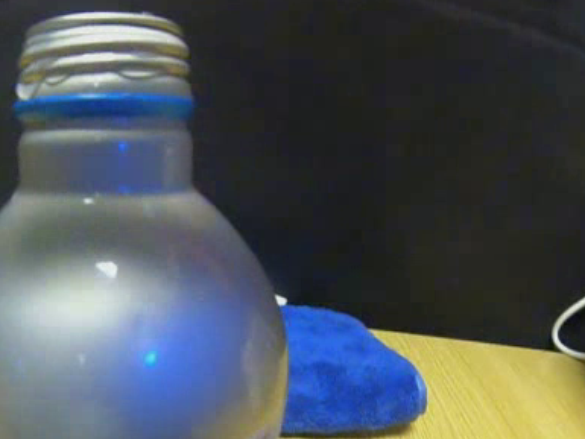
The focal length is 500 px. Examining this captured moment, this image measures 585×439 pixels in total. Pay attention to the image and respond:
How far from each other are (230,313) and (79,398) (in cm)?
2.6

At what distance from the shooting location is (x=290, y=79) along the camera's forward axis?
0.312 metres

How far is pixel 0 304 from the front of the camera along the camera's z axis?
0.188 feet

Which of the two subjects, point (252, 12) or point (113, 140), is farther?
point (252, 12)

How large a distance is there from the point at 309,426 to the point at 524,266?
0.226 m

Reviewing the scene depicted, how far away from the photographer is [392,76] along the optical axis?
307mm

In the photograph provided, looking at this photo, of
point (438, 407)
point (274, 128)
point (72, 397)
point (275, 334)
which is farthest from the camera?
point (274, 128)

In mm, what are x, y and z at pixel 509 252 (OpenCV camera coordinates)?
(166, 15, 343)

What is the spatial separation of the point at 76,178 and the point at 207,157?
26.3 centimetres

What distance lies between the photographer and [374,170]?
328 mm

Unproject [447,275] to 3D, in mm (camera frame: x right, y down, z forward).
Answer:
(117, 39, 352)

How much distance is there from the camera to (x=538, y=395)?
29.7 centimetres

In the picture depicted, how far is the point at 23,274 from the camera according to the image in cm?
6.0

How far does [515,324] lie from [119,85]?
0.376 m

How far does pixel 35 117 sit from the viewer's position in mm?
70

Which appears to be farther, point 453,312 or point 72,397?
point 453,312

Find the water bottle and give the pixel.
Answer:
(113,400)

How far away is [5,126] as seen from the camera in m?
0.325
